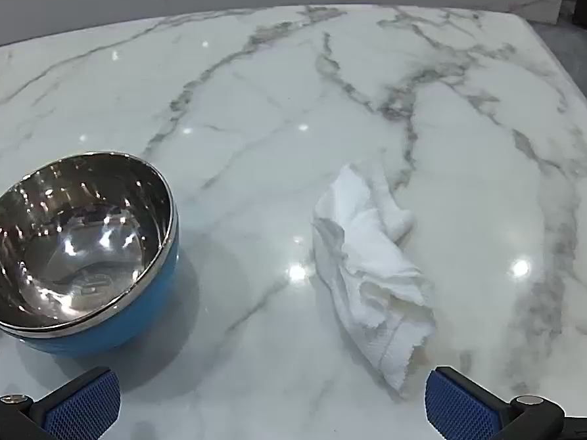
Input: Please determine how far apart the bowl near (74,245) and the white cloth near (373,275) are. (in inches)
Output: 7.3
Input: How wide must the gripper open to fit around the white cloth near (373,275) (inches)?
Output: 1.9
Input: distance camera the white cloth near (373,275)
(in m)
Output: 0.253
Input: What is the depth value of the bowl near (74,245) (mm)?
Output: 295
